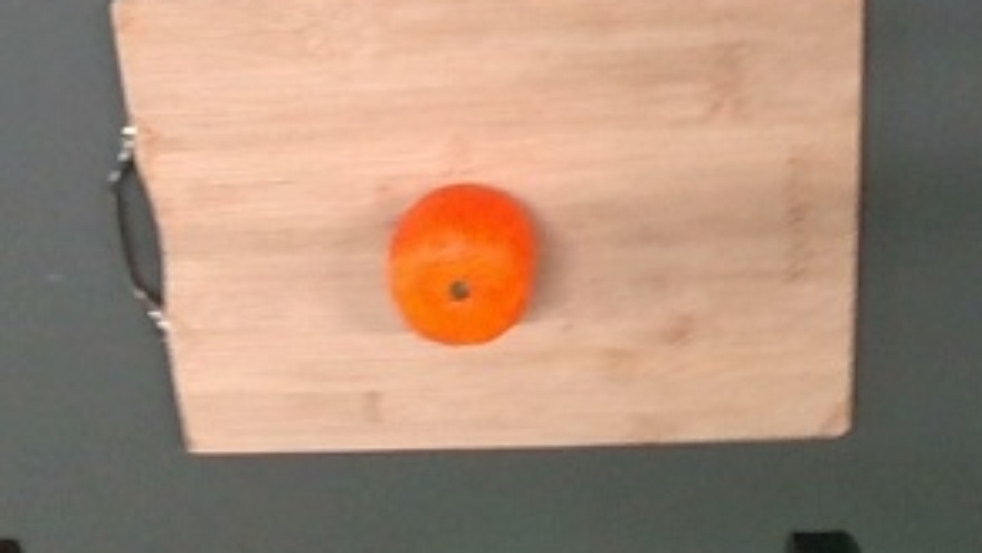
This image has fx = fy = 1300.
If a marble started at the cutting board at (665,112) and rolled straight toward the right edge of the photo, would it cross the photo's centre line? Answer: no
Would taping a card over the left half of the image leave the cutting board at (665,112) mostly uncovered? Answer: yes
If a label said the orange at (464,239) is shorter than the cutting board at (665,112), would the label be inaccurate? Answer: no
